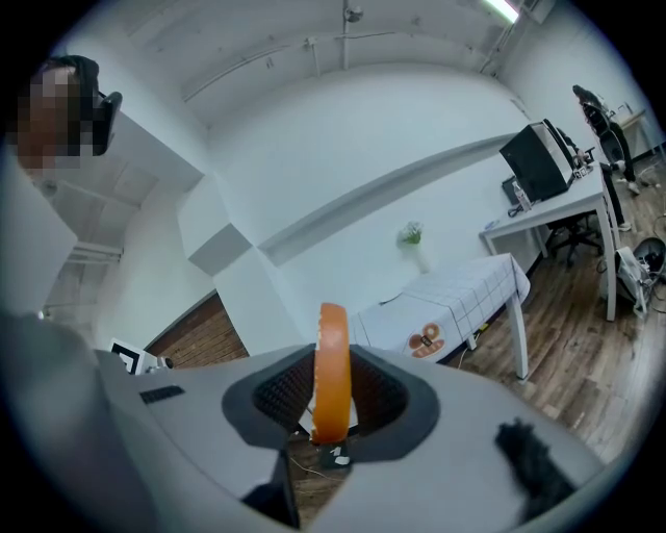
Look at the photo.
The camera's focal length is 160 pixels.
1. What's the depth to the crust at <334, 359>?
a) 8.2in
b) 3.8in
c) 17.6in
b
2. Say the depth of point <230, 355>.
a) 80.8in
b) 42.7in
b
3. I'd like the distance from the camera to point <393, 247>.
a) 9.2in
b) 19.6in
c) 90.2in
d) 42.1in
d
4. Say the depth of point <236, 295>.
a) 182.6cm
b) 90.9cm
b
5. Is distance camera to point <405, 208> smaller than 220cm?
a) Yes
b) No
a
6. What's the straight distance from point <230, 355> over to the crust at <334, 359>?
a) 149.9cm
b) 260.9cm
a
